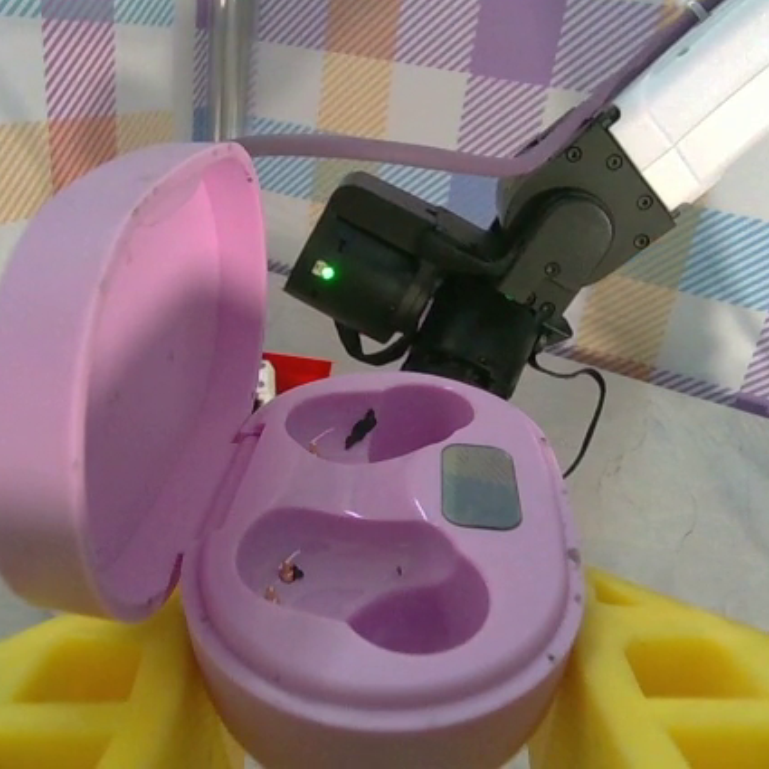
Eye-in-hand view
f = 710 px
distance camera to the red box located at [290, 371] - 56.7 centimetres
